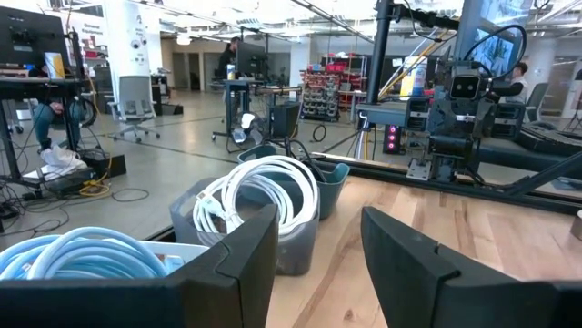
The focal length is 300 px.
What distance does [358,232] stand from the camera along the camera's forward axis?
395 millimetres

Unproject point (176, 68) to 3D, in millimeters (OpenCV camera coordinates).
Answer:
(-1970, -1652, 4947)

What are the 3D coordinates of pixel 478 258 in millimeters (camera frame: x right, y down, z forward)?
(214, 106, 337)

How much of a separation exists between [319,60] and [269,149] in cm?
433.2

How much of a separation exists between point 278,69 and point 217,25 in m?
1.19

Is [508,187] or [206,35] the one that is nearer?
[508,187]

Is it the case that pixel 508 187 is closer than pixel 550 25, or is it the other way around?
pixel 508 187

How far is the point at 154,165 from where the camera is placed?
2.93 m

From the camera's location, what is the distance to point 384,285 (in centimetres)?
8.5

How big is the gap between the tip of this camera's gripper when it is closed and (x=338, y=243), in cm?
28.3

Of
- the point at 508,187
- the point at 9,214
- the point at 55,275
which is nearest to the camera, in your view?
the point at 55,275

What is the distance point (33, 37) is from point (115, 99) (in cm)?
122.2

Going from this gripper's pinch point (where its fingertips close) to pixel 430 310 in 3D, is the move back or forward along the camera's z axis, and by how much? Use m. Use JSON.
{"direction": "back", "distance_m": 0.048}

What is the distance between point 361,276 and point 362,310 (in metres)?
0.05

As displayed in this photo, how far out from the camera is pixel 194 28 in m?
4.67

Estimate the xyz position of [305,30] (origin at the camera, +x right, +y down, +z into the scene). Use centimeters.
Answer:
(17.6, -208.8, 450.5)

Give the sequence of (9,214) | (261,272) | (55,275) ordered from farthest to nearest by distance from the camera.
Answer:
(9,214) → (55,275) → (261,272)

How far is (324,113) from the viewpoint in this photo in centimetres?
435.3

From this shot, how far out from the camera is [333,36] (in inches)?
176.71

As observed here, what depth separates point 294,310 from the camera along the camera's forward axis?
0.28 meters

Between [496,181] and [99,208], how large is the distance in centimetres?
242.4

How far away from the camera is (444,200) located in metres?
0.46

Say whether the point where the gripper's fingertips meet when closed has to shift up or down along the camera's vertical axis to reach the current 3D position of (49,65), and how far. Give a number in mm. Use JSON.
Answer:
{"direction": "up", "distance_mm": 884}

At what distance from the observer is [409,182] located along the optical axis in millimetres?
540

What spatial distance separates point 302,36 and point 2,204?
4035mm

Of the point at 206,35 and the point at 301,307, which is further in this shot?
the point at 206,35

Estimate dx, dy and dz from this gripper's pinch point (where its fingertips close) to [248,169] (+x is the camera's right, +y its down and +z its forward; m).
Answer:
(-0.073, -0.016, 0.307)
